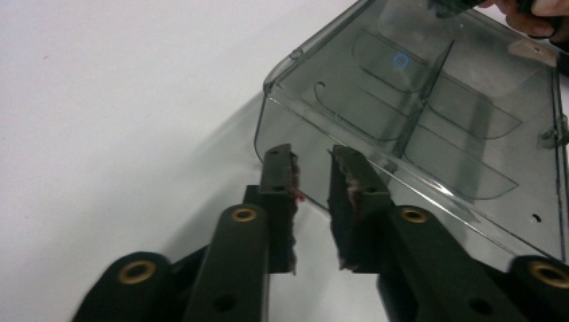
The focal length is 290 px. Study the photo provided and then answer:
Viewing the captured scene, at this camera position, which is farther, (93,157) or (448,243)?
(93,157)

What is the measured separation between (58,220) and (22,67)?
3.58 inches

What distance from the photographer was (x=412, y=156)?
0.577 ft

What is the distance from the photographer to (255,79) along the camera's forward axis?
0.183m

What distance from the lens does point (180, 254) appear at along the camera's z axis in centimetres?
11.6

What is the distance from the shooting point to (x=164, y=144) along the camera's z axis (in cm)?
14.2

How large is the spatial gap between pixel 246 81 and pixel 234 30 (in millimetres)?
52

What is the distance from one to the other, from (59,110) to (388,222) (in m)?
0.155

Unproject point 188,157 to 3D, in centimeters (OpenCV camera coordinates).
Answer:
(-4.7, -0.2, 14.1)

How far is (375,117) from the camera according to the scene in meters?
0.188

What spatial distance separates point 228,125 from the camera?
158 mm

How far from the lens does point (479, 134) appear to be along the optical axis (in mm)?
204

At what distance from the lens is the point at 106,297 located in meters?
0.051

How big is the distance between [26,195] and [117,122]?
0.155 feet

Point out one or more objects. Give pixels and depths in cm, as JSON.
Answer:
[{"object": "box", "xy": [428, 106], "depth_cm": 20.8}]

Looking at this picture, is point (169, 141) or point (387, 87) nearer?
point (169, 141)

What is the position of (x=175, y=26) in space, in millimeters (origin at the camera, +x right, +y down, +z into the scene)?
(-73, -90, 194)

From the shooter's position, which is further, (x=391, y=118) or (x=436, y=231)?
(x=391, y=118)
